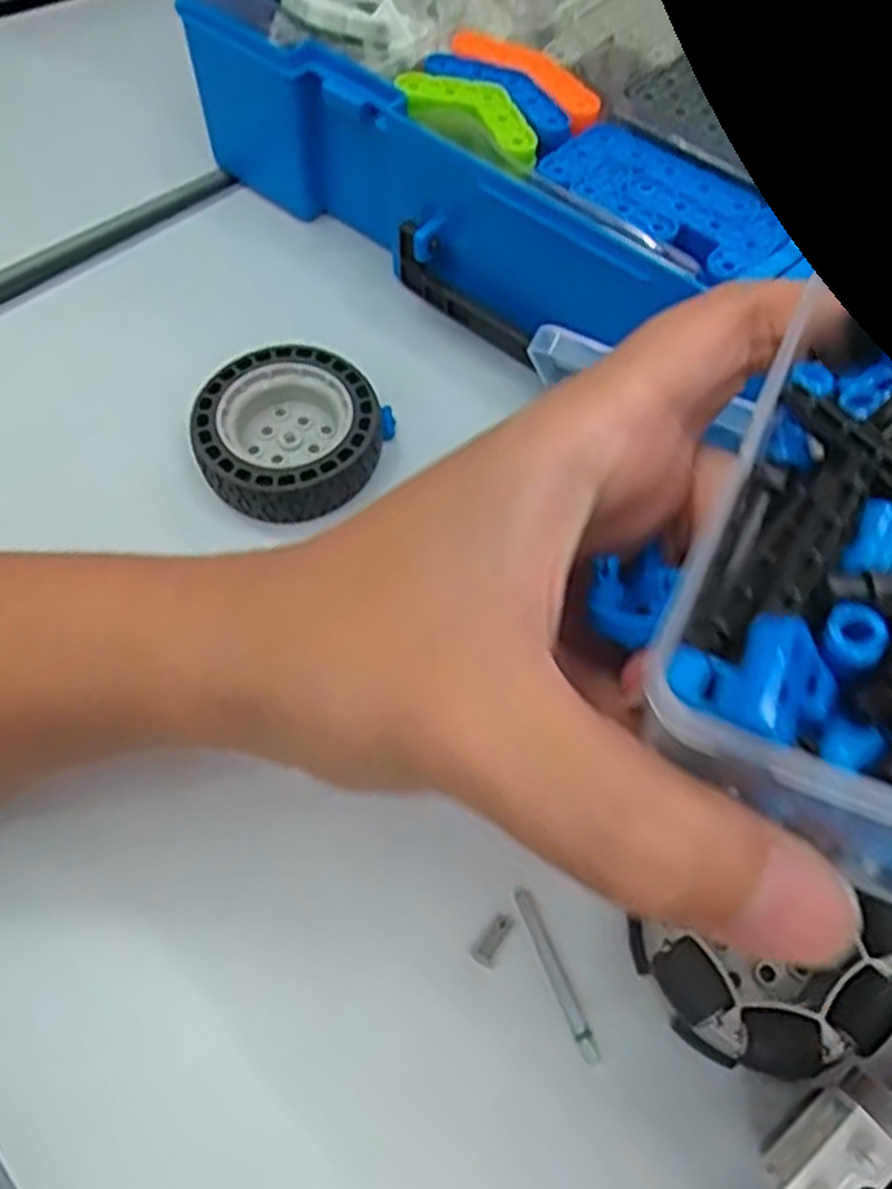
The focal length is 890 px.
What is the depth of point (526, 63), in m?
0.289
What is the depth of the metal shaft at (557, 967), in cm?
22.2
